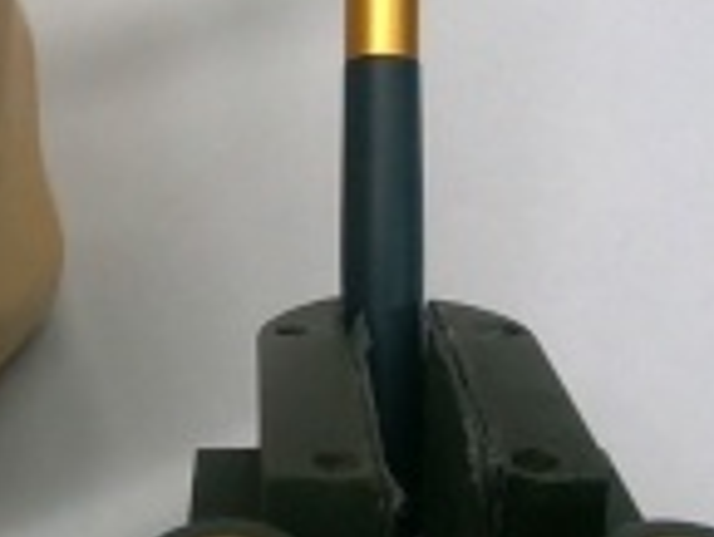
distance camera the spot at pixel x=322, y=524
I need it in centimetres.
Its depth is about 7.6 centimetres.
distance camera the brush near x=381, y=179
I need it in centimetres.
Its depth is about 10.0 centimetres.
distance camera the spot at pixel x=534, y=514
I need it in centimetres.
Its depth is about 7.7 centimetres.
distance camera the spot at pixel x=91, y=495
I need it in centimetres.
Its depth is about 13.3 centimetres.
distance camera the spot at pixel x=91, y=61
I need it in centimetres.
Its depth is about 14.9 centimetres.
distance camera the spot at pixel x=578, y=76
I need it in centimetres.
Its depth is about 16.1 centimetres.
